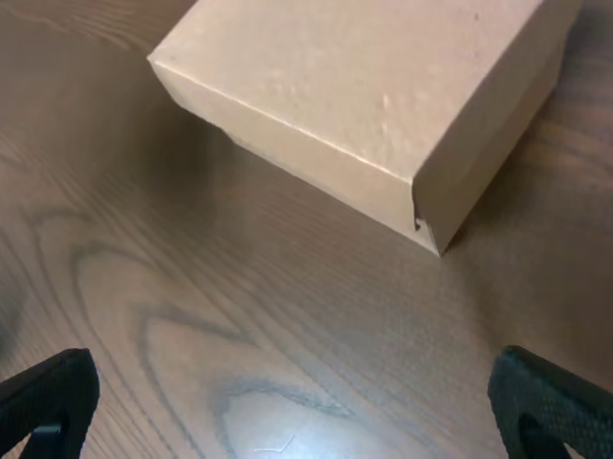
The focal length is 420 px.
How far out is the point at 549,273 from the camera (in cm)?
22.5

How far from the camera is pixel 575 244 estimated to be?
0.226 meters

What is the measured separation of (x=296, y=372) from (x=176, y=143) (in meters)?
0.238

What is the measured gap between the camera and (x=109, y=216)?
37.6 cm

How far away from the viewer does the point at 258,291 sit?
28.8 cm

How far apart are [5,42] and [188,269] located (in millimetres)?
581

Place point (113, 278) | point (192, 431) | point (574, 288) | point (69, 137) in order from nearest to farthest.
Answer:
point (574, 288)
point (192, 431)
point (113, 278)
point (69, 137)

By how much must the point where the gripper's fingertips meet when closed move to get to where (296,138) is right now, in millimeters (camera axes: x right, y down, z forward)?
(-1, -78, 103)

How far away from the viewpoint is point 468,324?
0.231 m

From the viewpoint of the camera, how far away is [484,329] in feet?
0.743

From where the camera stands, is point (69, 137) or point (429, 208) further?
point (69, 137)

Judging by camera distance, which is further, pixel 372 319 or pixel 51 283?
pixel 51 283

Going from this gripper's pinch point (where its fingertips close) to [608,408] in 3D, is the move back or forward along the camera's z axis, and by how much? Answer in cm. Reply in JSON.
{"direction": "back", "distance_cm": 2.8}

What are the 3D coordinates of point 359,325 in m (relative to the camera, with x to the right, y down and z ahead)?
(0.032, 0.058, 0.252)

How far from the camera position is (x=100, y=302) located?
34.0cm

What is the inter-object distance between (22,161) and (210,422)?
15.69 inches

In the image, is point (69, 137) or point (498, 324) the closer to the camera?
point (498, 324)

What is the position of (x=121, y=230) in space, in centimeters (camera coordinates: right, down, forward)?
(-16.5, 0.1, 36.3)

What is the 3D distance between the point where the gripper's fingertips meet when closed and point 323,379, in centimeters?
16.4

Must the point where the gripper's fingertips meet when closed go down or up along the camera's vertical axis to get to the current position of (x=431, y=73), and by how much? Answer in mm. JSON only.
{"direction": "up", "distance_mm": 101}

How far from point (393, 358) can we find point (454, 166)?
11.7 centimetres

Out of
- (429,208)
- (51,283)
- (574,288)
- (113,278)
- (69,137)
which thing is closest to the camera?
(429,208)

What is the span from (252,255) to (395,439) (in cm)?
15.0

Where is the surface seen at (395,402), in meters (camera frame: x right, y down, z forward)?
(0.049, 0.095, 0.229)

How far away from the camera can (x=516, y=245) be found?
237 millimetres

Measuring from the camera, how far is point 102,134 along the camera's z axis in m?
0.429

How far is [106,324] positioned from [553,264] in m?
0.317
